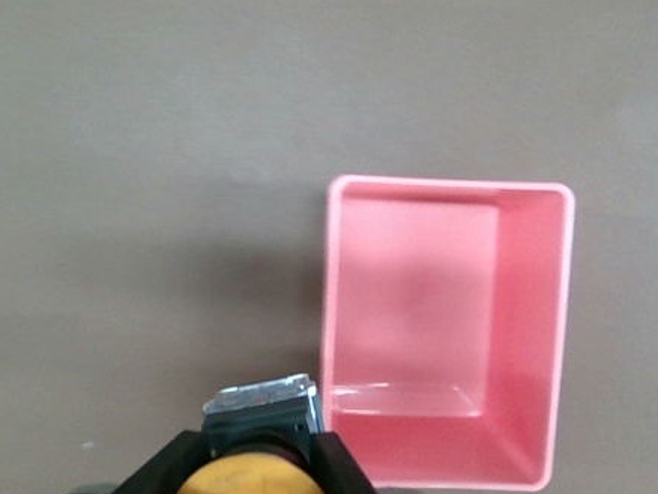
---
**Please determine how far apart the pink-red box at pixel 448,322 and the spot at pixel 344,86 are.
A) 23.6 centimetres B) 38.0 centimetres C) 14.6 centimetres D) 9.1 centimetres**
C) 14.6 centimetres

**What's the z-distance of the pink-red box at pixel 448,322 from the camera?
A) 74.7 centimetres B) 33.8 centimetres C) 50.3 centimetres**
B) 33.8 centimetres

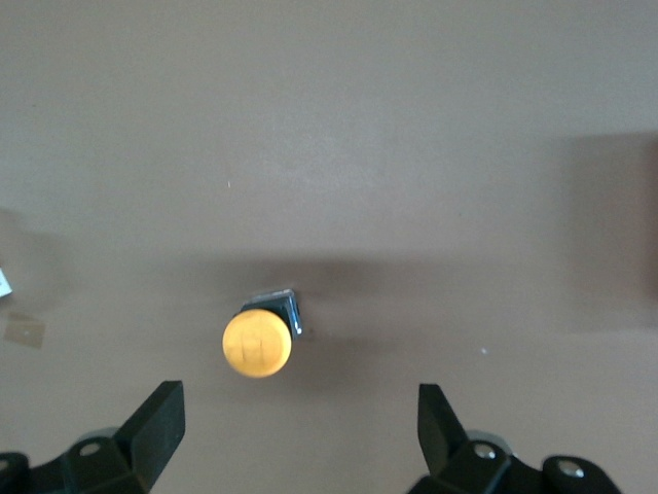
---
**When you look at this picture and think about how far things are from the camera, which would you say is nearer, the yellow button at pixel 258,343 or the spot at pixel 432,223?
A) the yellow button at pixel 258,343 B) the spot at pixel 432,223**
A) the yellow button at pixel 258,343

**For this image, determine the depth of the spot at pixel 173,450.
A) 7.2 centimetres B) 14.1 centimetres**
B) 14.1 centimetres

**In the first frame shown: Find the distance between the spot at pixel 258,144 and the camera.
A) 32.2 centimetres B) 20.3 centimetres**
A) 32.2 centimetres

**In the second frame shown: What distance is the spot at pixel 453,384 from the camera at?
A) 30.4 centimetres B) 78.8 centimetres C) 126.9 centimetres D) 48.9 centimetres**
A) 30.4 centimetres

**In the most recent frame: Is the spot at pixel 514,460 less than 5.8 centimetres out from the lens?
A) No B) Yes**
A) No

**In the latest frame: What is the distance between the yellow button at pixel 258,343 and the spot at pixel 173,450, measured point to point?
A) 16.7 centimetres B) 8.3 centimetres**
B) 8.3 centimetres

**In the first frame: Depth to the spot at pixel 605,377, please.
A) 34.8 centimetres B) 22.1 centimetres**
A) 34.8 centimetres

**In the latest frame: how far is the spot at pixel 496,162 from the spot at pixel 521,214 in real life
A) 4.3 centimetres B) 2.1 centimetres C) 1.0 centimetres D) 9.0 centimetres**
A) 4.3 centimetres

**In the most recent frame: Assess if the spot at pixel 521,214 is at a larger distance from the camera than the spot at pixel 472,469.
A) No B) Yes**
B) Yes

